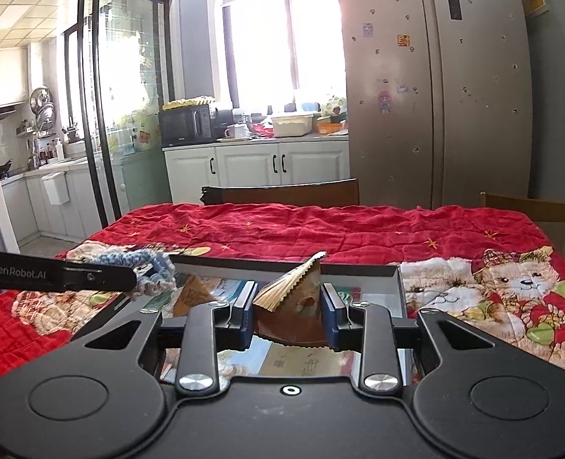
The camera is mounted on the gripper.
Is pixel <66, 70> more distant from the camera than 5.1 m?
No
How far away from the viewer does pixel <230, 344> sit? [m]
About 0.09 m
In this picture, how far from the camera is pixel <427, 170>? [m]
About 1.31 m
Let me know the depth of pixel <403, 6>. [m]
About 1.06 m
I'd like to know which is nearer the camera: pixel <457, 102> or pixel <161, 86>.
Pixel <457, 102>
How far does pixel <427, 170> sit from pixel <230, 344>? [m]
About 1.42 m
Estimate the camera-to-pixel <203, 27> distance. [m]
About 2.07 m
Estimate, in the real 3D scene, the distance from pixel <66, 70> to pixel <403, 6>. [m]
About 3.69 m
